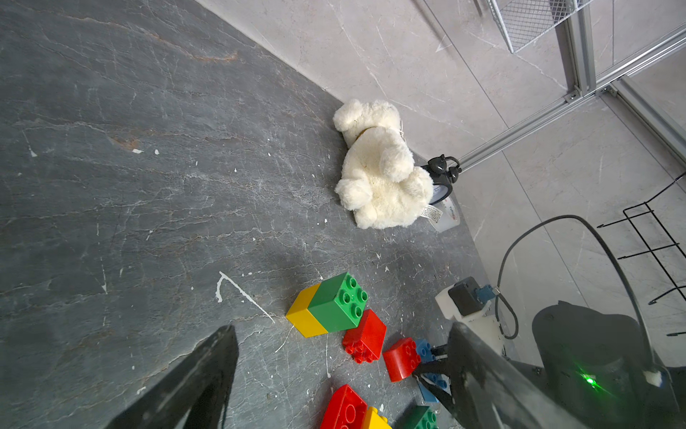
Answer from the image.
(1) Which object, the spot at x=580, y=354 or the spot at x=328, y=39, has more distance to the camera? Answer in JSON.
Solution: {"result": "spot at x=328, y=39"}
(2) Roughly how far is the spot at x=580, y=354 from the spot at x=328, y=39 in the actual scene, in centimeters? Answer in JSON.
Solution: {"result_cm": 53.7}
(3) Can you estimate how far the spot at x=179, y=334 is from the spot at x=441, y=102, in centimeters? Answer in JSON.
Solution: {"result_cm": 70.1}
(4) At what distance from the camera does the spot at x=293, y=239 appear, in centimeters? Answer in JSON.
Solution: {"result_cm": 29.3}
